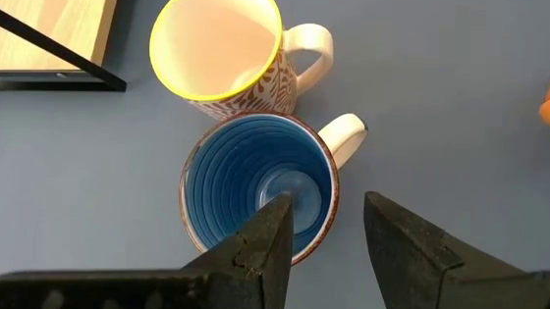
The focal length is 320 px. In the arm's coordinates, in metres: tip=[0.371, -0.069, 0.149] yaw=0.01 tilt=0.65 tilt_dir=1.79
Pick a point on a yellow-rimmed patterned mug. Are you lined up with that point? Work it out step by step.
Yellow-rimmed patterned mug: at (219, 37)
Where the gripper would land if lowered straight down: (344, 226)
Offset right in the image ~ -0.080 m
Offset up in the image ~ 0.128 m
Image right, in the arm's axes = (cos(yaw), sin(yaw)) = (cos(0.01), sin(0.01)) = (1.000, 0.010)
Image up, in the arm's axes = (-sin(yaw), cos(yaw)) = (-0.010, 1.000)
Move = offset right * image right + offset up * image up = -0.080 * (1.000, 0.010) + 0.128 * (-0.010, 1.000) = (-0.081, 0.127) m
New position = tip + move = (0.371, -0.069) + (-0.081, 0.127) = (0.290, 0.058) m
Distance to move = sqrt((-0.081)**2 + 0.127**2) = 0.151 m
Lined up (within 0.02 m)? 0.151 >= 0.02, so no
